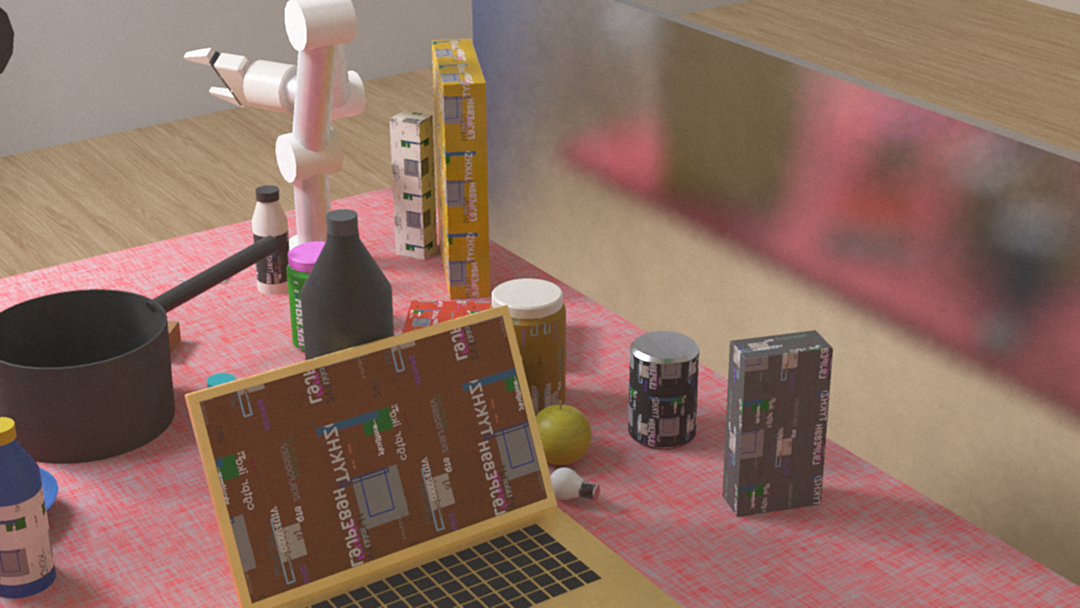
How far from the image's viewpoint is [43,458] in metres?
1.721

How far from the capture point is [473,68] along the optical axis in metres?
2.028

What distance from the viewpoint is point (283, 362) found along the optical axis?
1.933 meters

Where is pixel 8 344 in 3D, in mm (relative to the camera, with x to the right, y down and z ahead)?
(-595, 45, 1813)

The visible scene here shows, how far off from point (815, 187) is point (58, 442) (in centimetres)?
89.9

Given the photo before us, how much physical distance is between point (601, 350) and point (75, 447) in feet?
2.047

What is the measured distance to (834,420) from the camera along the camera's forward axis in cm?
197.5

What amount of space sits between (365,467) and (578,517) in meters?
0.234

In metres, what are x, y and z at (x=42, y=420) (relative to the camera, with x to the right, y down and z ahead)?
(-0.522, 0.122, 1.699)

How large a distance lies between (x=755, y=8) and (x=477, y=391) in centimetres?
513.0

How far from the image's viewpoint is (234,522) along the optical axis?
1.453 meters

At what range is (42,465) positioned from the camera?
1.719 meters

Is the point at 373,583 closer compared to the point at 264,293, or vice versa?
the point at 373,583

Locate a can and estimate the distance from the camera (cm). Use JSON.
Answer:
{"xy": [663, 389], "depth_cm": 170.6}

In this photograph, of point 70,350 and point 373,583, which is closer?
point 373,583

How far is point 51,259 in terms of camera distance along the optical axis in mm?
4223

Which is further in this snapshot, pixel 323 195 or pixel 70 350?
pixel 323 195

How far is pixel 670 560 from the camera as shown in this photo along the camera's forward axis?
5.091 ft

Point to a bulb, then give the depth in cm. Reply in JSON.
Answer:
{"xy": [572, 485], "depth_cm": 163.2}
